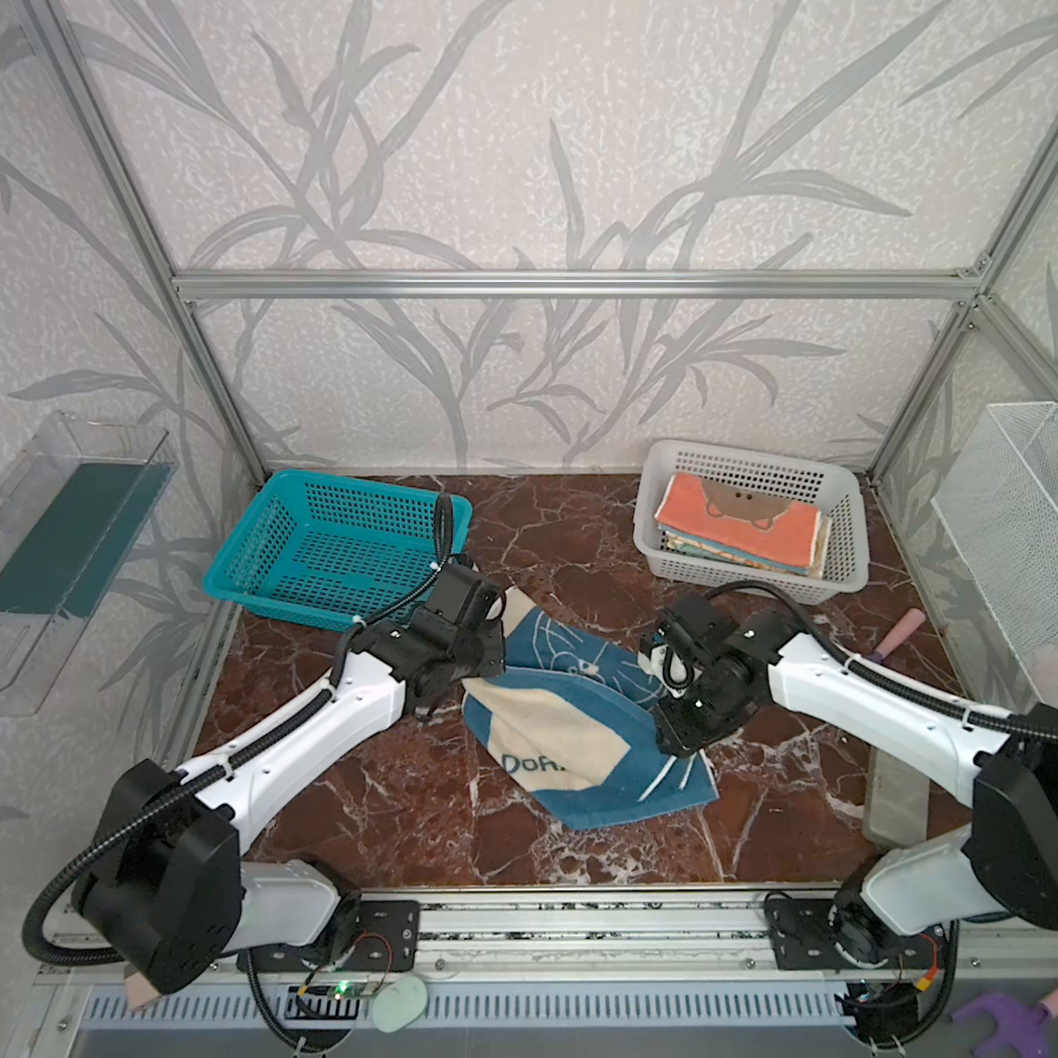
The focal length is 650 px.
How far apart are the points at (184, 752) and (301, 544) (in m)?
0.37
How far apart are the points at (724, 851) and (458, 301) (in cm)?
87.0
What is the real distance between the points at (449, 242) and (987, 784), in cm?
89.3
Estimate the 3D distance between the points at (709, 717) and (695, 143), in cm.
72.4
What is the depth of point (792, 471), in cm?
113.0
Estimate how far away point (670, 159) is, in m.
0.86
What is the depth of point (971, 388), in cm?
104.1
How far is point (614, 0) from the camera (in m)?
0.73
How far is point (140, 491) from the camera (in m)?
0.71
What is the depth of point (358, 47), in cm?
76.3
